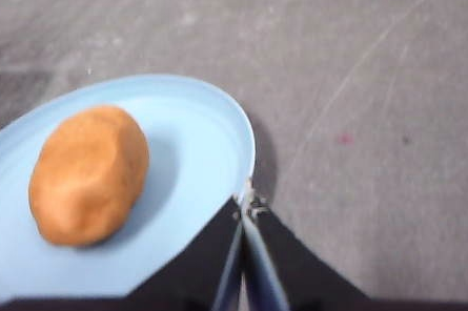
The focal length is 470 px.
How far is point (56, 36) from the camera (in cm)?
51.3
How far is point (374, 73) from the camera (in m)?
0.354
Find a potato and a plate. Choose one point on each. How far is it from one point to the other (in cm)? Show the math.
Potato: at (90, 173), depth ~ 24.5 cm
Plate: at (206, 138), depth ~ 32.5 cm
Gap in the image plane ~ 5.5 cm
Depth gap = 32.5 - 24.5 = 8.0 cm
Total distance = sqrt(gap in the image plane**2 + depth gap**2) = sqrt(5.5**2 + 8.0**2) = 9.7 cm
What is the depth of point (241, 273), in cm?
11.6
